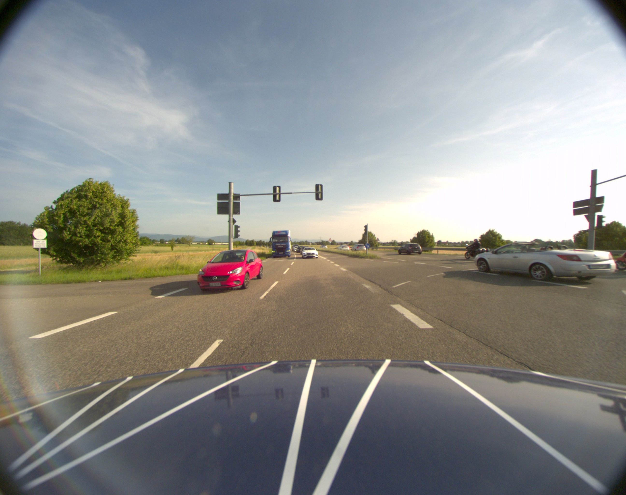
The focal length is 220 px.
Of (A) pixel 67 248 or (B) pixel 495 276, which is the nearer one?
(B) pixel 495 276

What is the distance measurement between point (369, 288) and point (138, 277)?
1263 centimetres

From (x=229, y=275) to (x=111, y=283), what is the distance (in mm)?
8567

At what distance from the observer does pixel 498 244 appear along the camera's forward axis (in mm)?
39153

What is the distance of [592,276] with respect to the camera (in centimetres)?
636

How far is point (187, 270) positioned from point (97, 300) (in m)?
6.90

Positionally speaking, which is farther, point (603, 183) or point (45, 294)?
point (603, 183)

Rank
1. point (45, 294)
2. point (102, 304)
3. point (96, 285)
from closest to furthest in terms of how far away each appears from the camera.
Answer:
point (102, 304) < point (45, 294) < point (96, 285)

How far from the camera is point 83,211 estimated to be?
1506cm

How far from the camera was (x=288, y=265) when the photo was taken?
1930 cm

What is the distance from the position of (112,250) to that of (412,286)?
2160 cm

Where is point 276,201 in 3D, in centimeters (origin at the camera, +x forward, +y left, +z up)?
(1887, 327, 412)

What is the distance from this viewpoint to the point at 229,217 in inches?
731

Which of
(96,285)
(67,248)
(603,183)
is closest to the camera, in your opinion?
(96,285)

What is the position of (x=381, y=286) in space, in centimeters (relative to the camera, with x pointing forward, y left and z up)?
(855, -263, -141)

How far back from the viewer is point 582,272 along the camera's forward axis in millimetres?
6541

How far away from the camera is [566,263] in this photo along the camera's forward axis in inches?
274

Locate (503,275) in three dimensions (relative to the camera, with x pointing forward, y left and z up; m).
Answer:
(9.58, -8.27, -1.09)

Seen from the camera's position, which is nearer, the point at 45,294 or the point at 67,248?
the point at 45,294

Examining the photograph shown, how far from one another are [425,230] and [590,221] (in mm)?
29825

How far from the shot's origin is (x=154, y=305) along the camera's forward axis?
689 centimetres

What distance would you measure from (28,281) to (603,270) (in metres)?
23.0

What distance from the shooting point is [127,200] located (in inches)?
683
